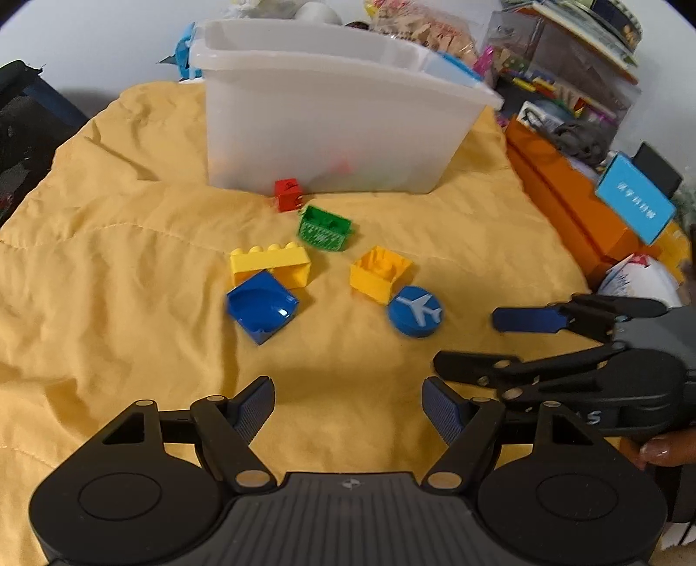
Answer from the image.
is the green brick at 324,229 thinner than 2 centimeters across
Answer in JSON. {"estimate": false}
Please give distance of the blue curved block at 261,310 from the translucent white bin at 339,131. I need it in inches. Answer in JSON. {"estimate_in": 6.2}
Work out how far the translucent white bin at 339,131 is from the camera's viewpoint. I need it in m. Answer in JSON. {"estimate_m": 0.234}
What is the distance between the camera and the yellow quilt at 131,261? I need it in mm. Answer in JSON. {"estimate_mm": 190}
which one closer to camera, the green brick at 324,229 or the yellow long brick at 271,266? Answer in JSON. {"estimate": "yellow long brick"}
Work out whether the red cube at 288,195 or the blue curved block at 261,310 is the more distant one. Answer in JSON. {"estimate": "red cube"}
